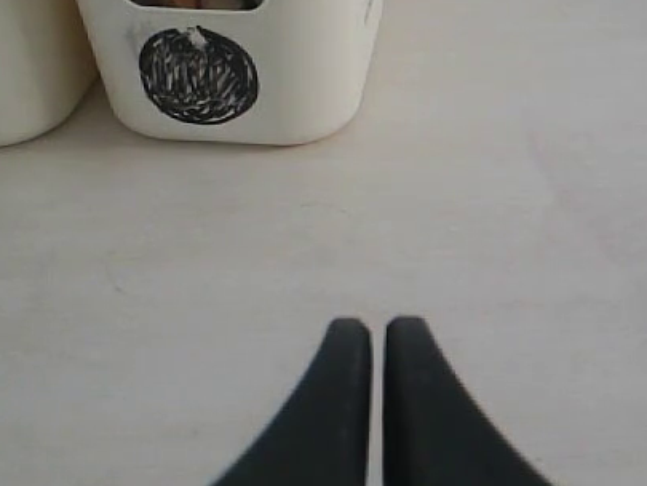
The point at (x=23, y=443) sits 13.1 in from the camera.
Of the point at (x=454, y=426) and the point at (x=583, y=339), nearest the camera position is the point at (x=454, y=426).
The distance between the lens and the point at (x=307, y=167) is 18.2 in.
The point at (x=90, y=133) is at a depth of 19.8 in.
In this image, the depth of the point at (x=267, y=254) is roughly 16.0 in.
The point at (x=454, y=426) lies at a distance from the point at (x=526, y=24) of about 22.0 in.
